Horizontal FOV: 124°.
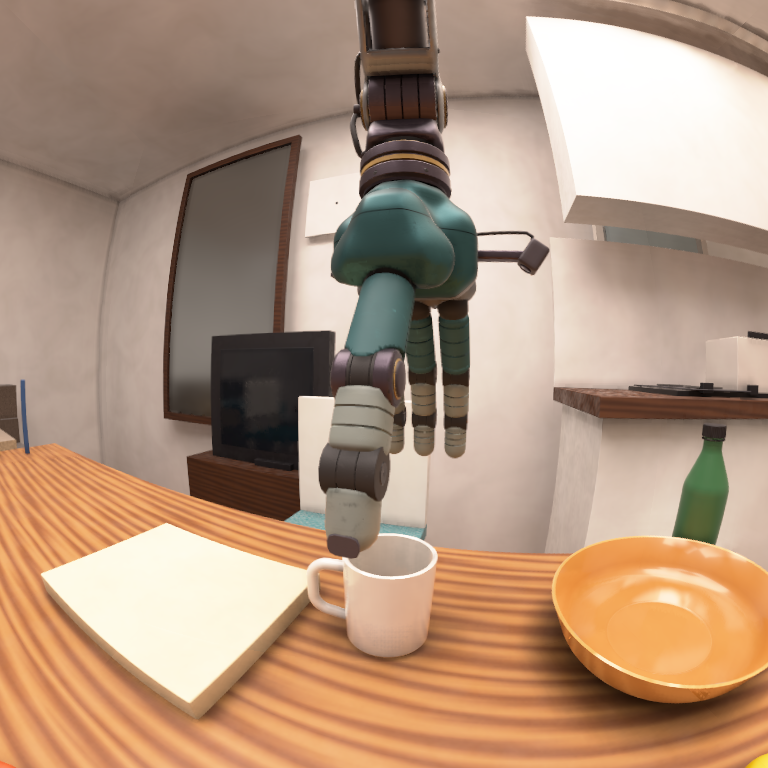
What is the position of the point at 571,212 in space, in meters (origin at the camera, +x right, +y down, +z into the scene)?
(0.633, -0.579, 0.981)

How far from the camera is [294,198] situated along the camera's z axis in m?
1.949

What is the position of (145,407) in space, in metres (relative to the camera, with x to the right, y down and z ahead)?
(-1.903, 0.188, 2.376)

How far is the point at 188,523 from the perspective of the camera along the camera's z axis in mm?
487

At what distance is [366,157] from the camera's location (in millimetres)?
265

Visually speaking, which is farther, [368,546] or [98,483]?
[98,483]

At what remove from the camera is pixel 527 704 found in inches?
6.96

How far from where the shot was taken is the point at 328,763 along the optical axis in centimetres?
13.1

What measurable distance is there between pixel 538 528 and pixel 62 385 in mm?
3763

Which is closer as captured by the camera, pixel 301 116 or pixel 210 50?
pixel 210 50

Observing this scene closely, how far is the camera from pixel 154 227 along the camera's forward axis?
2.345 metres

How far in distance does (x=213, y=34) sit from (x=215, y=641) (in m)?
2.244

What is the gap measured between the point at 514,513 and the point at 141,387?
2.796 meters

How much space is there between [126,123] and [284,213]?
1.496 metres

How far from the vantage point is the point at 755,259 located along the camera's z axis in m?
1.159

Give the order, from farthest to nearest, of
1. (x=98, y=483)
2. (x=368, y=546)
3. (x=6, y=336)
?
(x=6, y=336) → (x=98, y=483) → (x=368, y=546)

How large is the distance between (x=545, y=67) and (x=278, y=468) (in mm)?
1999

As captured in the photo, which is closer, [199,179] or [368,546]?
[368,546]

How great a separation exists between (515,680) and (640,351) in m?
1.348

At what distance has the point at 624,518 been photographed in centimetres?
72.9

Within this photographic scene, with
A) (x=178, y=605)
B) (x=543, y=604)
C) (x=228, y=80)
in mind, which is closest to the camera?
(x=178, y=605)

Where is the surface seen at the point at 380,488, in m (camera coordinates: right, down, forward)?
(-0.002, 0.055, 0.182)

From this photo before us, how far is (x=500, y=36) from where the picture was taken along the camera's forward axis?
108.2 cm
